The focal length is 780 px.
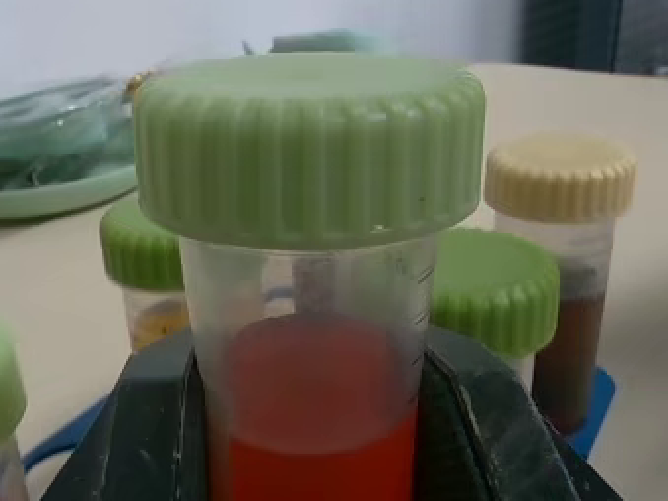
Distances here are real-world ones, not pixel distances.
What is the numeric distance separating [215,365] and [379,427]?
0.02m

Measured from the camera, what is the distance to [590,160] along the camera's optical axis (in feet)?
0.61

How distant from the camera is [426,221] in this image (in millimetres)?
66

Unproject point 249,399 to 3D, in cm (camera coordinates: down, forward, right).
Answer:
(1.4, 7.4, -0.8)

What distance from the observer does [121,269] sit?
159 millimetres

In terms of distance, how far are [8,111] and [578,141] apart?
48.3cm

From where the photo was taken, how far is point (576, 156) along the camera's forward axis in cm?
18.8

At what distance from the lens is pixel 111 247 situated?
0.16 metres

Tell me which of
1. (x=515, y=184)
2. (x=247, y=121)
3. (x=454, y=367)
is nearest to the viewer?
(x=247, y=121)

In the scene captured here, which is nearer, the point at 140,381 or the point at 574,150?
the point at 140,381

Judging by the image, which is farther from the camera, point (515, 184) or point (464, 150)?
point (515, 184)

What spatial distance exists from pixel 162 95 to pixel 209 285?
0.059 ft

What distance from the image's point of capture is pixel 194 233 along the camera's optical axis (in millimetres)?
66

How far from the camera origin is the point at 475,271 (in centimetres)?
13.5

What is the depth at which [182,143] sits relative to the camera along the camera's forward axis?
0.06m

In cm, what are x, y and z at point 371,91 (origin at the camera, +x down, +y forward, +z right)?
(-1.3, 6.3, 0.3)

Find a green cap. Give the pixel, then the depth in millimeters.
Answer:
(310, 162), 60 millimeters
